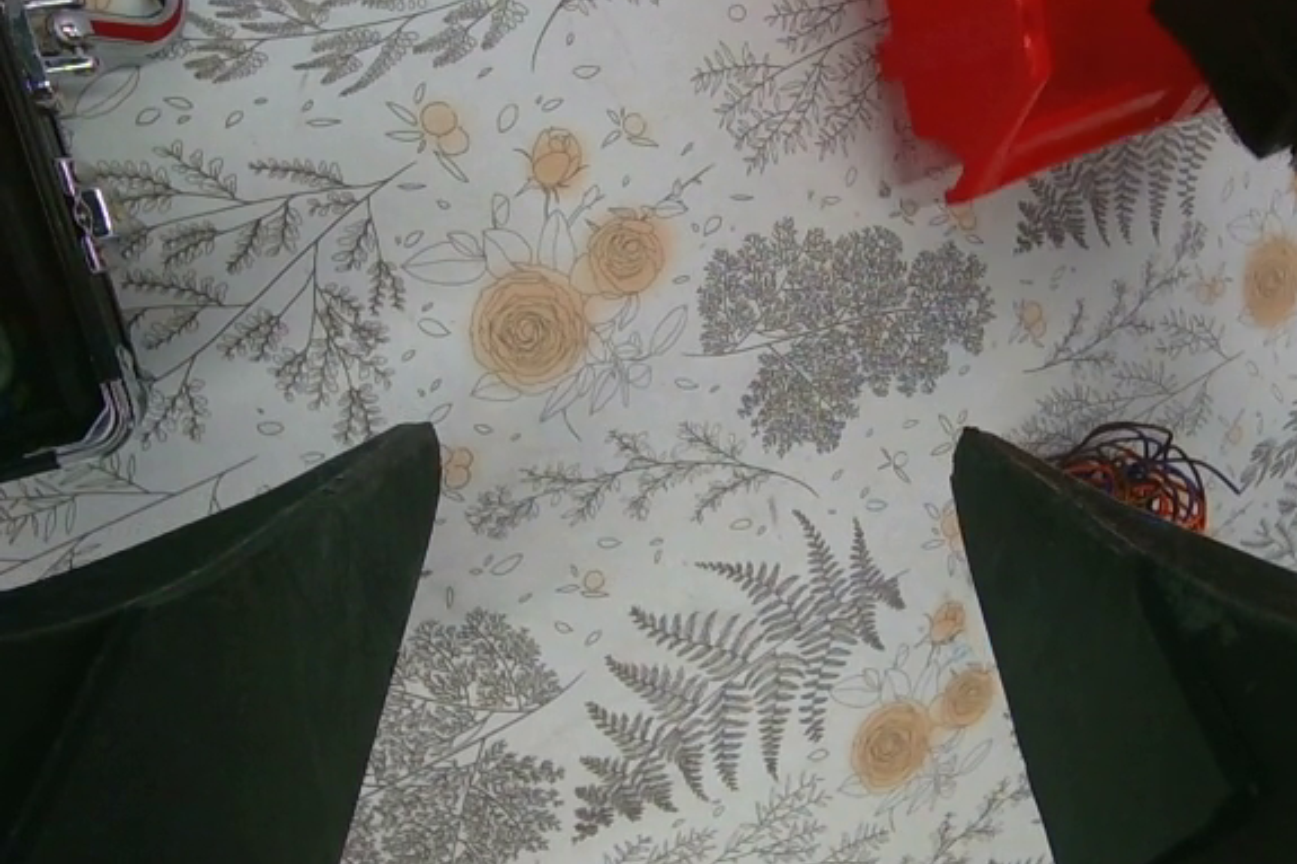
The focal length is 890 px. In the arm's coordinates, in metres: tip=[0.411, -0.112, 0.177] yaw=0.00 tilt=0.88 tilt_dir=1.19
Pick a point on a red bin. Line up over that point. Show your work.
Red bin: at (1004, 30)
Going straight down, the gripper lands at: (509, 360)
Gap right in the picture ≈ 0.133 m
Gap up in the picture ≈ 0.102 m
Picture right, in the arm's axes = (cos(yaw), sin(yaw)) = (cos(0.00), sin(0.00)) = (1.000, 0.000)
Picture up, in the arm's axes = (-sin(yaw), cos(yaw)) = (0.000, 1.000)
Move = gap right · picture right + gap up · picture up = 0.133 · (1.000, 0.000) + 0.102 · (0.000, 1.000) = (0.133, 0.102) m
Goal = tip + move = (0.411, -0.112) + (0.133, 0.102) = (0.544, -0.010) m
Distance to move = √(0.133² + 0.102²) = 0.168 m
Lined up before the move (within 0.02 m)? 0.168 ≥ 0.02, so no
